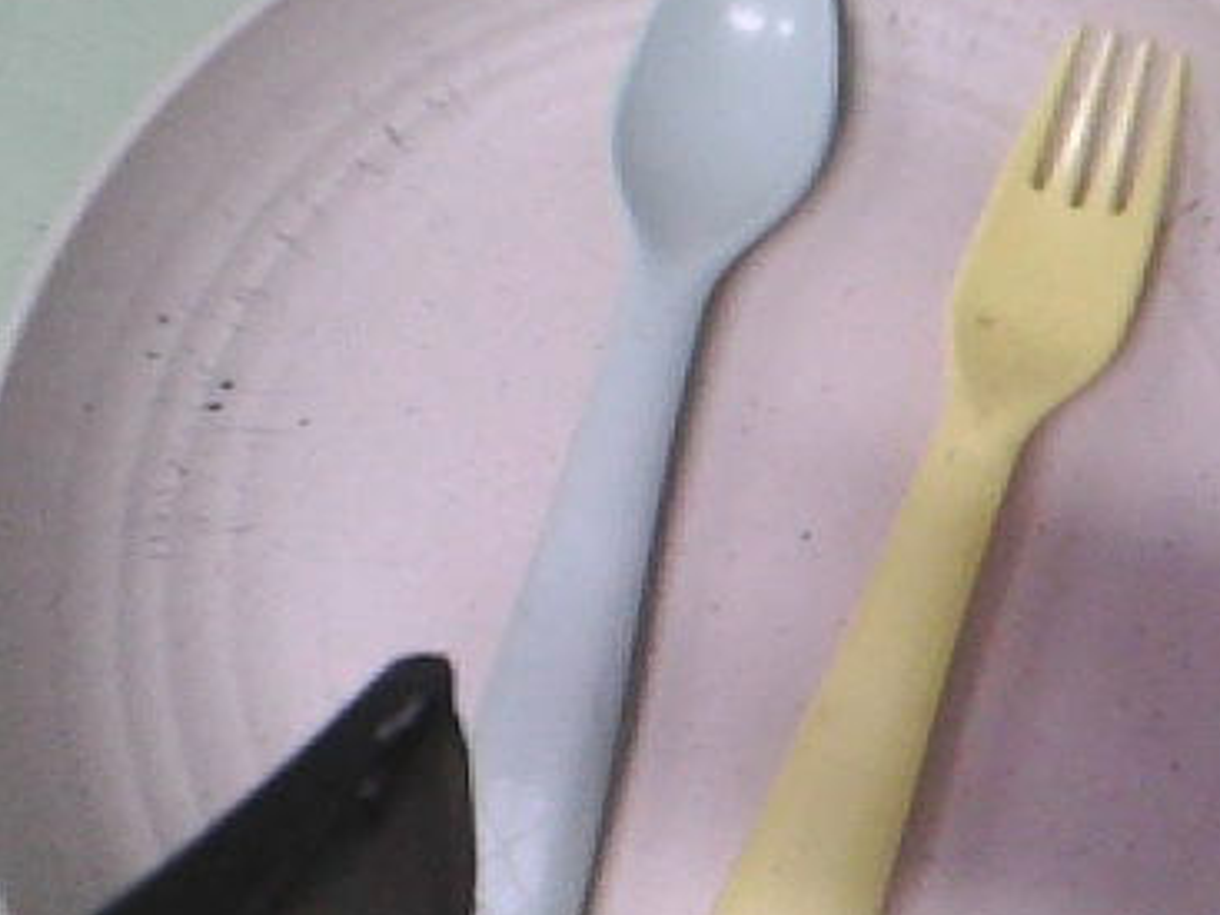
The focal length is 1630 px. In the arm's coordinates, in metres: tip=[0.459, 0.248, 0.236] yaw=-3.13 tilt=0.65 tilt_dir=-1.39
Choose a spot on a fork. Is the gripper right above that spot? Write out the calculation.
Fork: pixel (1058, 257)
Where the gripper would land: (986, 769)
Offset right in the image ≈ 0.014 m
Offset up in the image ≈ 0.071 m
Image right, in the arm's axes = (cos(yaw), sin(yaw)) = (cos(-3.13), sin(-3.13)) = (-1.000, -0.012)
Image up, in the arm's axes = (-sin(yaw), cos(yaw)) = (0.012, -1.000)
Move = offset right × image right + offset up × image up = 0.014 × (-1.000, -0.012) + 0.071 × (0.012, -1.000) = (-0.013, -0.071) m
Goal = tip + move = (0.459, 0.248) + (-0.013, -0.071) = (0.446, 0.177) m
Distance to move = √((-0.013)² + (-0.071)²) = 0.072 m
Lined up (within 0.02 m)? 0.072 ≥ 0.02, so no
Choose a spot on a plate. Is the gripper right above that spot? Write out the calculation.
Plate: pixel (297, 374)
Where the gripper would land: (986, 769)
Offset right in the image ≈ -0.099 m
Offset up in the image ≈ 0.058 m
Image right, in the arm's axes = (cos(yaw), sin(yaw)) = (cos(-3.13), sin(-3.13)) = (-1.000, -0.012)
Image up, in the arm's axes = (-sin(yaw), cos(yaw)) = (0.012, -1.000)
Move = offset right × image right + offset up × image up = -0.099 × (-1.000, -0.012) + 0.058 × (0.012, -1.000) = (0.100, -0.057) m
Goal = tip + move = (0.459, 0.248) + (0.100, -0.057) = (0.559, 0.191) m
Distance to move = √(0.100² + (-0.057)²) = 0.115 m
Lined up (within 0.02 m)? 0.115 ≥ 0.02, so no
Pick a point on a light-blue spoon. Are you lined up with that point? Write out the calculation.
Light-blue spoon: pixel (732, 81)
Where the gripper would land: (986, 769)
Offset right in the image ≈ -0.033 m
Offset up in the image ≈ 0.099 m
Image right, in the arm's axes = (cos(yaw), sin(yaw)) = (cos(-3.13), sin(-3.13)) = (-1.000, -0.012)
Image up, in the arm's axes = (-sin(yaw), cos(yaw)) = (0.012, -1.000)
Move = offset right × image right + offset up × image up = -0.033 × (-1.000, -0.012) + 0.099 × (0.012, -1.000) = (0.034, -0.099) m
Goal = tip + move = (0.459, 0.248) + (0.034, -0.099) = (0.493, 0.149) m
Distance to move = √(0.034² + (-0.099)²) = 0.105 m
Lined up (within 0.02 m)? 0.105 ≥ 0.02, so no
